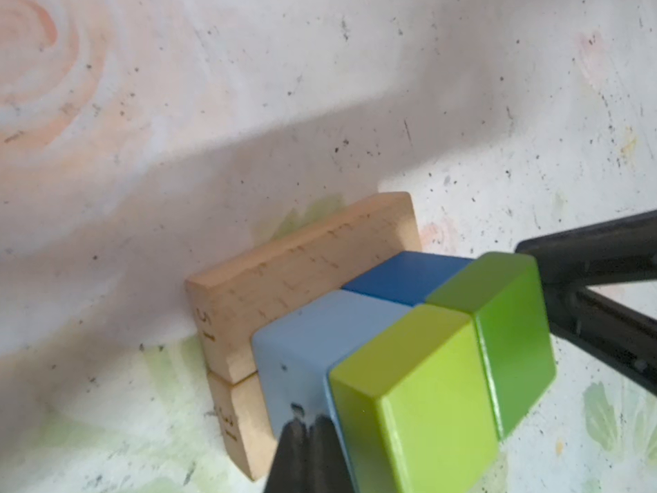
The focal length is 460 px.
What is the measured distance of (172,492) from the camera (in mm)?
127

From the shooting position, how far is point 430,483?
0.10m

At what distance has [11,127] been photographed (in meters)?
0.10

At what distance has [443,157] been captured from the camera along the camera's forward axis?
185 mm

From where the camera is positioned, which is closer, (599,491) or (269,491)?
(269,491)

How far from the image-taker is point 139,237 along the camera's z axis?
11.5cm

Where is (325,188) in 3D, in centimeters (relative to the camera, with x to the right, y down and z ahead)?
(-0.1, -1.8, 15.0)

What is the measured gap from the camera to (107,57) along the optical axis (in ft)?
0.35

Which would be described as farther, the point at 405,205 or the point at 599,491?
the point at 599,491

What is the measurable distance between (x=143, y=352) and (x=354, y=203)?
77mm

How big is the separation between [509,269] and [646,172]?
265 mm

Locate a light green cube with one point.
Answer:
(417,415)

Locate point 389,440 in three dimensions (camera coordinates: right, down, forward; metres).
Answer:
(0.011, 0.032, 0.088)

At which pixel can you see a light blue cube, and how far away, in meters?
(310, 352), 0.104 meters

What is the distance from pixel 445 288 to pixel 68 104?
0.321ft

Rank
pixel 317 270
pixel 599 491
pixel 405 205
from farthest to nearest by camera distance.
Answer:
pixel 599 491 → pixel 405 205 → pixel 317 270

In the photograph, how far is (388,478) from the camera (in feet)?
0.30

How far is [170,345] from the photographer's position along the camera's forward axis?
0.12 meters

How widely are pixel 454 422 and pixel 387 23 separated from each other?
125mm
